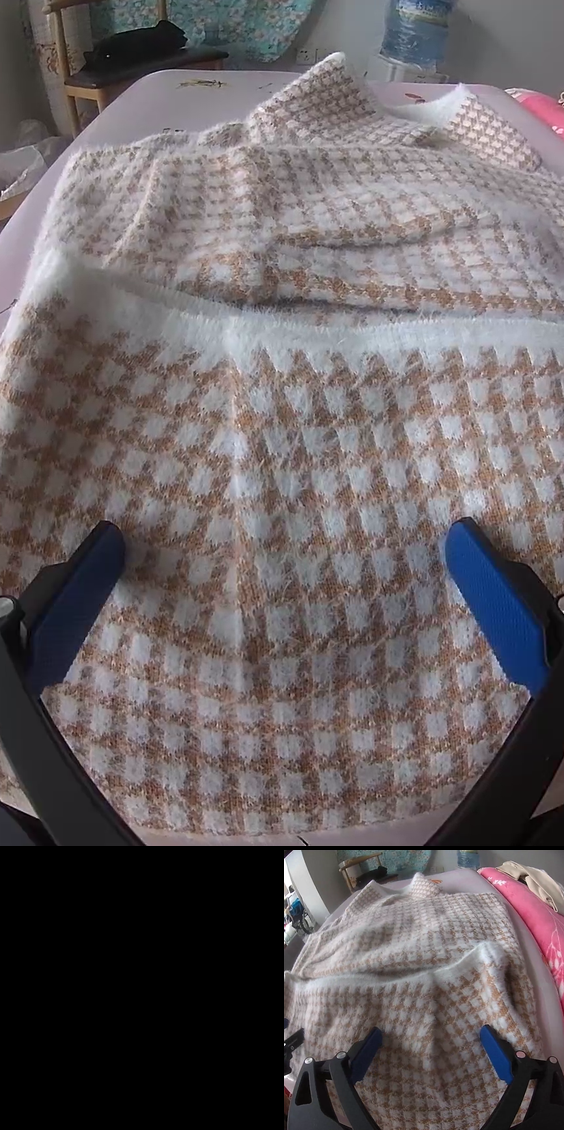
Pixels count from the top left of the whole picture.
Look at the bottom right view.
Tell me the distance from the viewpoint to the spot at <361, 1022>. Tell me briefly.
Approximately 11.3cm.

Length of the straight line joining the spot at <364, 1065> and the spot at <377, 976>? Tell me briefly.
Approximately 8.4cm.

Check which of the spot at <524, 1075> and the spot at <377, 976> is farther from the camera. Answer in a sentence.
The spot at <377, 976> lies farther out.

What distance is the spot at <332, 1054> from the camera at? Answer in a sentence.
The depth is 9.6cm.

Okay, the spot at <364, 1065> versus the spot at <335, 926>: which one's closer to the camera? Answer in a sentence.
That's the spot at <364, 1065>.

